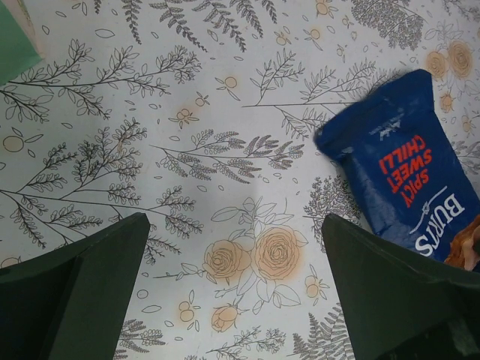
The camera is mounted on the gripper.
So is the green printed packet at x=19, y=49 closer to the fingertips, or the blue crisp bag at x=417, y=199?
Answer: the green printed packet
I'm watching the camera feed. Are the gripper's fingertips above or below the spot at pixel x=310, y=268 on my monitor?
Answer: above
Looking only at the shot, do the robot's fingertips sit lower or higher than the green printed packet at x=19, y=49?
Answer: lower
